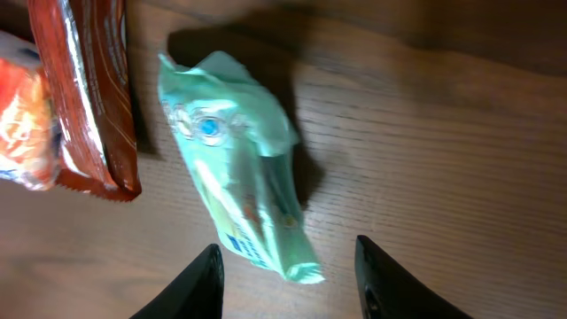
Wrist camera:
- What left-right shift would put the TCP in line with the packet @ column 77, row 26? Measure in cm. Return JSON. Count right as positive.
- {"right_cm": -7.6}
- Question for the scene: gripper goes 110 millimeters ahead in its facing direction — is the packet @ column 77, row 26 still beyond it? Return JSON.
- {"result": false}
